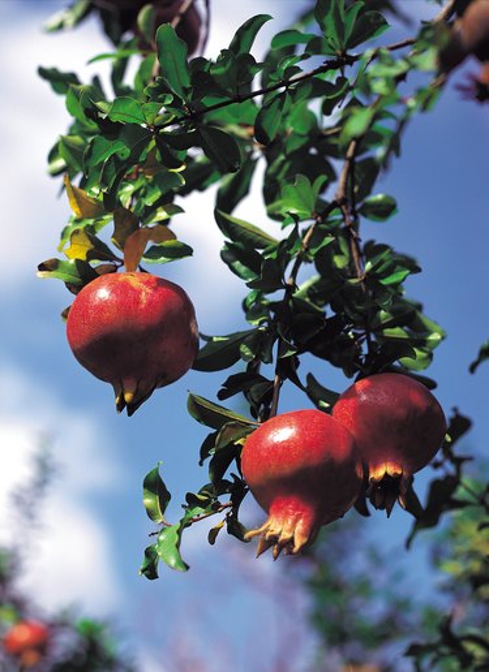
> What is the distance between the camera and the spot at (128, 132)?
0.941 metres
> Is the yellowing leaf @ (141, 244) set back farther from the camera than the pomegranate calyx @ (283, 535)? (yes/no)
yes
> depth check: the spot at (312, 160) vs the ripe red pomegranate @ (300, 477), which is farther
the spot at (312, 160)
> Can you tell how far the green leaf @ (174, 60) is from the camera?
0.928 metres
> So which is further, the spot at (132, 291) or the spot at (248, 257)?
the spot at (248, 257)
